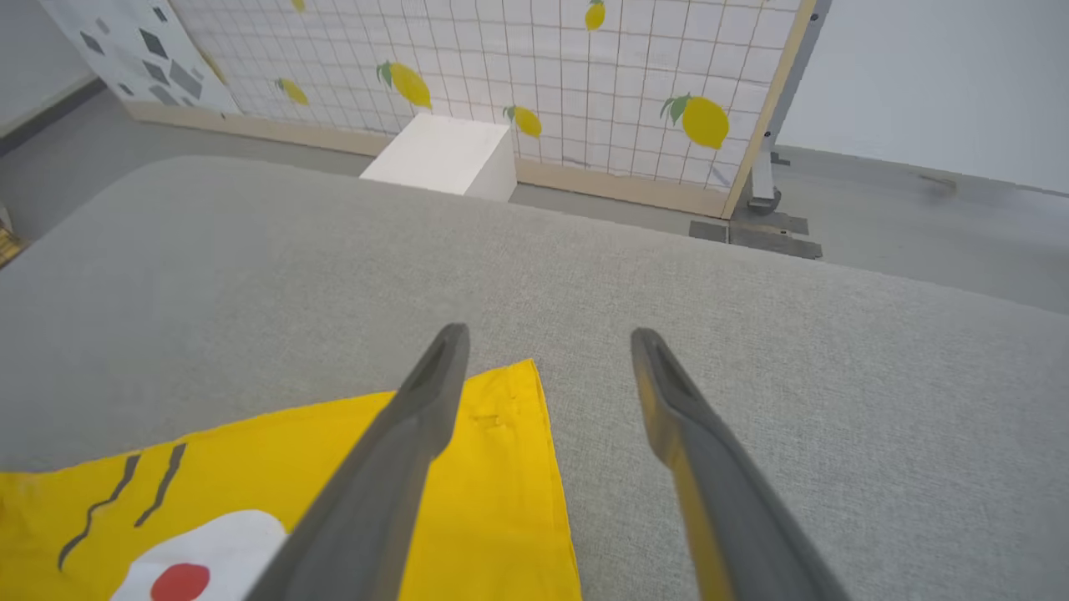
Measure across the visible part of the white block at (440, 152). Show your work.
True size ≈ 25.7 cm
Opposite edges: (389, 144), (514, 165)
Size in the image = √((514 − 389)² + (165 − 144)²) = 127 px
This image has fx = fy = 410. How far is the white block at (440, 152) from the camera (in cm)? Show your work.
Distance = focal length × true size ÷ size in the image = 410 × 25.7 ÷ 127 = 83.0 cm
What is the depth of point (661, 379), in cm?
8.9
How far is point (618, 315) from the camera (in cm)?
29.0
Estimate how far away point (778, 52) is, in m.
0.591
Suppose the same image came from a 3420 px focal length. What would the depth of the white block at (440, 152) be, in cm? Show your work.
Distance = focal length × true size ÷ size in the image = 3420 × 25.7 ÷ 127 = 692.1 cm
